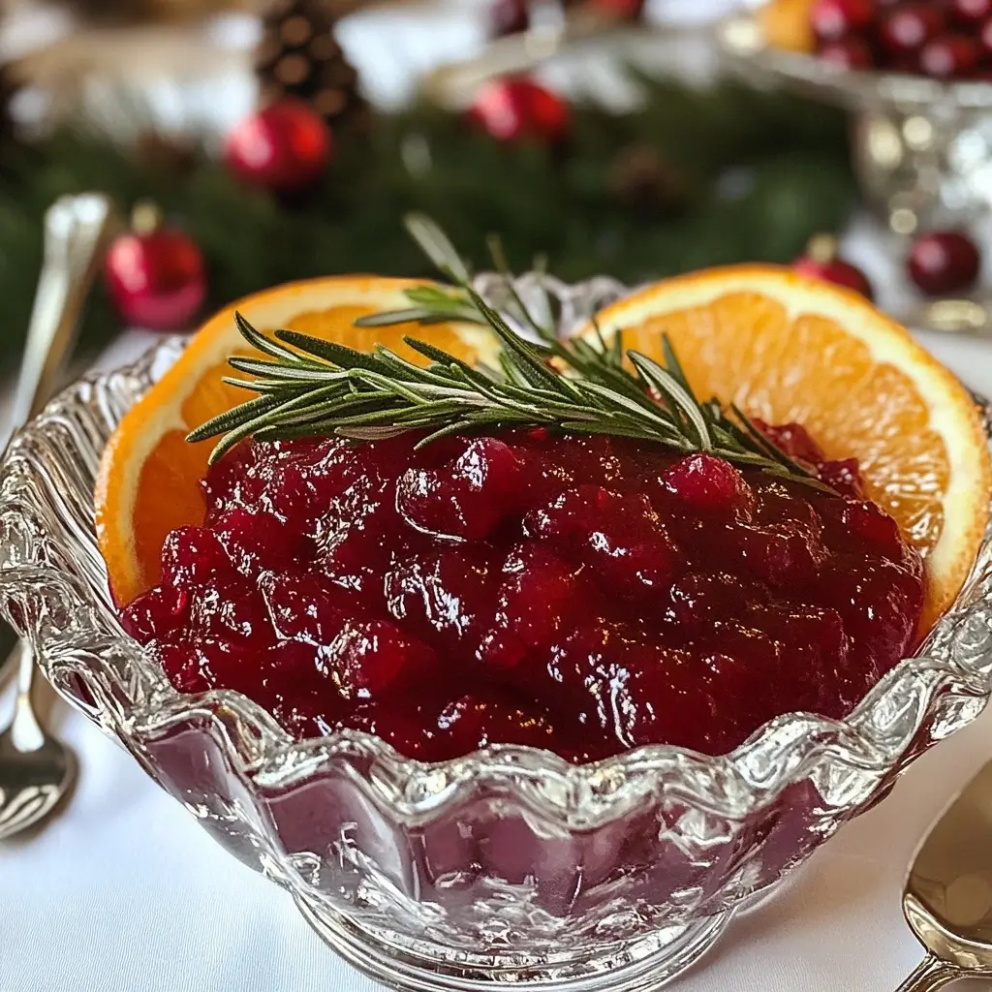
Of the red ornament ball seen at 155,274 and the rosemary sprig seen at 476,394, the camera is closer to the rosemary sprig.
Measured across, the rosemary sprig seen at 476,394 comes to 30 millimetres.
Between the spoon handle seen at 47,360 and the orange slice seen at 200,395, the one lying at greater depth is the spoon handle.
To grasp the red ornament ball seen at 155,274, the gripper must open about 29 millimetres.
From one end to the other, the rosemary sprig seen at 476,394 is roughly 96 millimetres.
